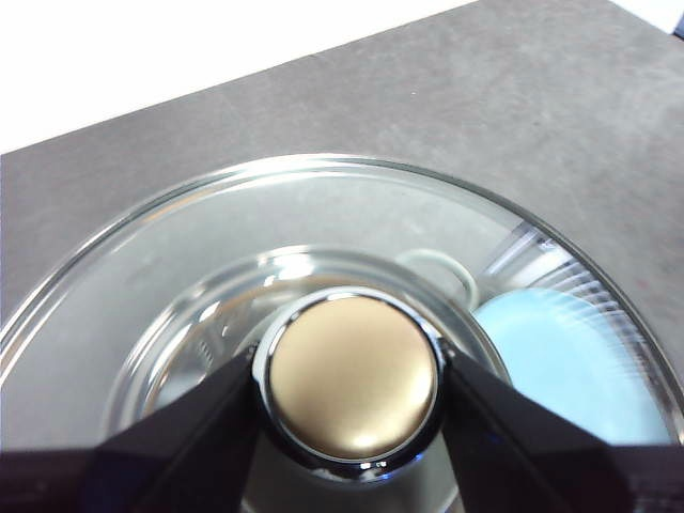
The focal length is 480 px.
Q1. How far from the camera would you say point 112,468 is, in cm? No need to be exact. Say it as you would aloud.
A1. Six centimetres.

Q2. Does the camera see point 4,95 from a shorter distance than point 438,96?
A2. Yes.

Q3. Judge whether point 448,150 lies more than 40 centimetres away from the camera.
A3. Yes.

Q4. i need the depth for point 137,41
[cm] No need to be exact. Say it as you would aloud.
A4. Fifty-seven centimetres.

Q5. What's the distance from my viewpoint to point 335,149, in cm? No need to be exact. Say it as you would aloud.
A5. Sixty-one centimetres.

